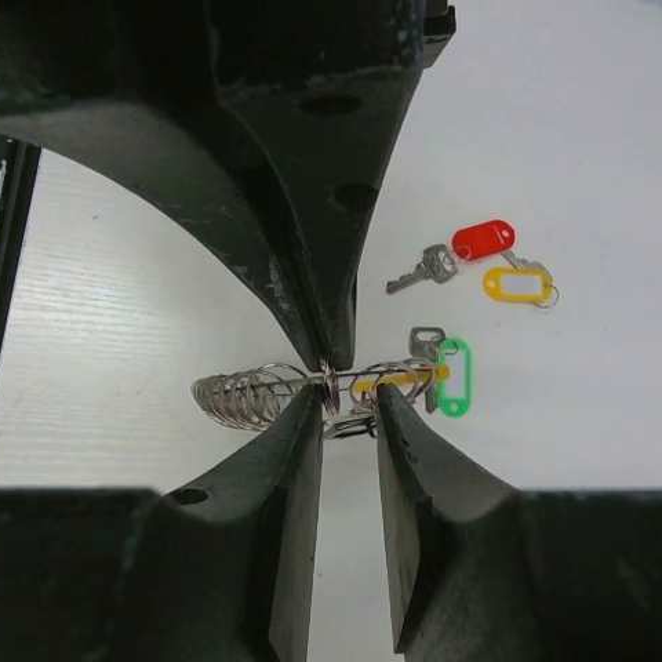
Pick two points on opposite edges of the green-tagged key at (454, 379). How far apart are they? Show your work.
Real size ≈ 4.8 cm
Opposite edges: (454, 338), (454, 417)
Size in the image = 417 - 338 = 79 px
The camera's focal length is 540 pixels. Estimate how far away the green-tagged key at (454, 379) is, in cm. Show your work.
Depth = focal length · real size / size in the image = 540 · 4.8 / 79 = 32.8 cm
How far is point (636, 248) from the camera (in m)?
0.392
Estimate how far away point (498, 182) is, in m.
0.372
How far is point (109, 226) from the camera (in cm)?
29.8
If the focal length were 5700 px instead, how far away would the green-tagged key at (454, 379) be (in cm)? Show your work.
Depth = focal length · real size / size in the image = 5700 · 4.8 / 79 = 346.3 cm
